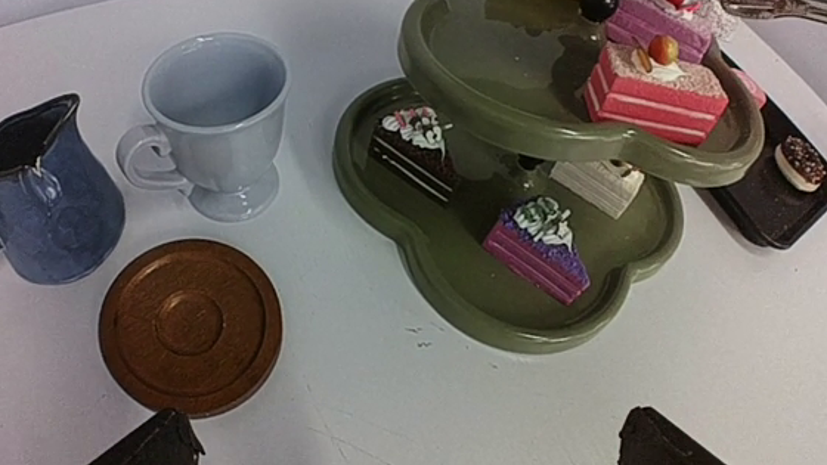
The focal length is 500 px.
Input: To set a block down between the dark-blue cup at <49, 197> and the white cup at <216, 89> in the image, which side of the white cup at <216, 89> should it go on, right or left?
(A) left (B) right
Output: (A)
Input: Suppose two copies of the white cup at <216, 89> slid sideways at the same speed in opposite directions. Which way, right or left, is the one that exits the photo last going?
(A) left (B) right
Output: (B)
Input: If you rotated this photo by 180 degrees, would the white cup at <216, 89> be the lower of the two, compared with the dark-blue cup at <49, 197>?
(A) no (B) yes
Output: (B)
